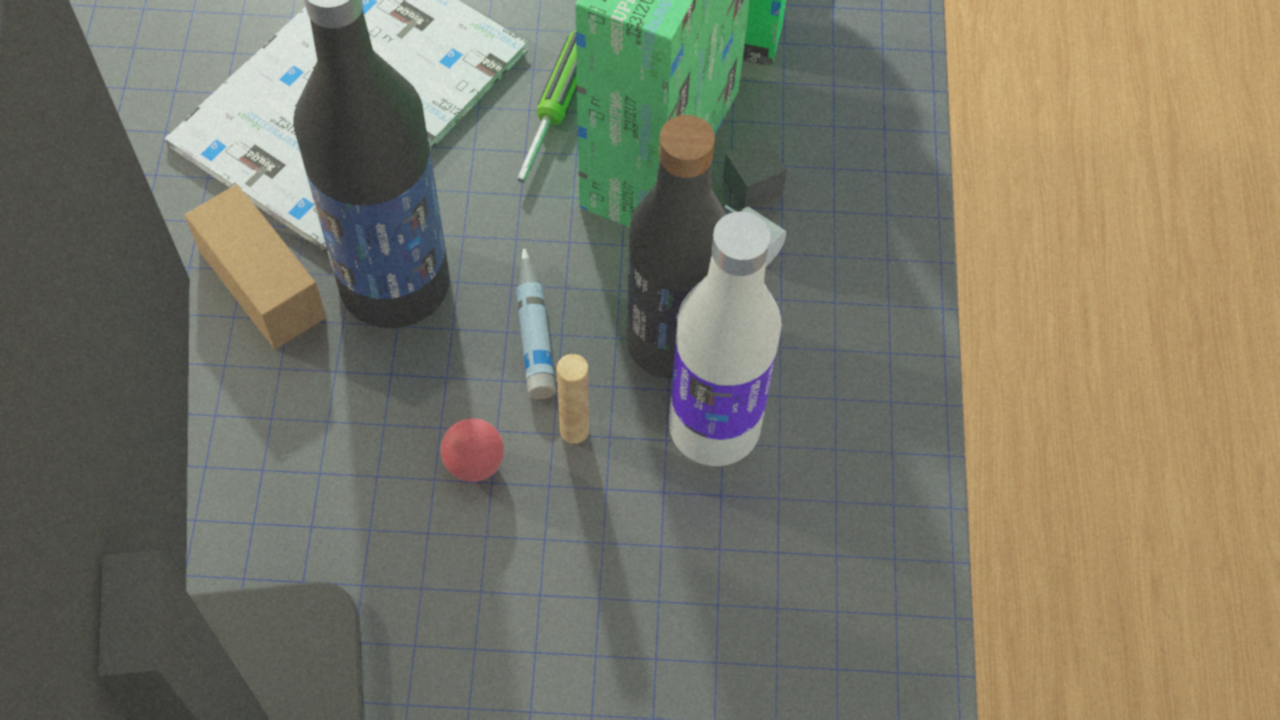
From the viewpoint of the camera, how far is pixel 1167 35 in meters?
2.158

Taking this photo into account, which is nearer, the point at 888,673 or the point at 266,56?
the point at 888,673

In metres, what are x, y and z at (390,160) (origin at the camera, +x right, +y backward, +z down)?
(-0.143, -0.939, -0.114)

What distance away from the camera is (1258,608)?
5.868 ft

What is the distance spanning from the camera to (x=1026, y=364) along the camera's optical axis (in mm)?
1924

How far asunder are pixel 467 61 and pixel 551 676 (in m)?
0.462

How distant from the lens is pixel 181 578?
888 millimetres

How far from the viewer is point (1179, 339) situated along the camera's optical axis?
6.378ft

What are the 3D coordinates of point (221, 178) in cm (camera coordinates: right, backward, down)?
(-29.4, -115.3, -12.8)

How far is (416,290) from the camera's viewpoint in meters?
1.069

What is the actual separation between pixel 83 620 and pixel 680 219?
40.6cm

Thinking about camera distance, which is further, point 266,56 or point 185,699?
point 266,56

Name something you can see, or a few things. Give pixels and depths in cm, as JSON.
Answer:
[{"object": "marker", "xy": [534, 333], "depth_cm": 108.1}, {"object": "box", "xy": [647, 87], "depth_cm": 99.5}]

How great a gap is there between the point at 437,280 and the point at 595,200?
0.417 feet

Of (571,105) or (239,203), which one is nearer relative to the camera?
(239,203)

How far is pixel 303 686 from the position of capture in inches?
38.37

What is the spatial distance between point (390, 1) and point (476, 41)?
75 mm

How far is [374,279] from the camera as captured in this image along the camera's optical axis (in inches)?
41.08
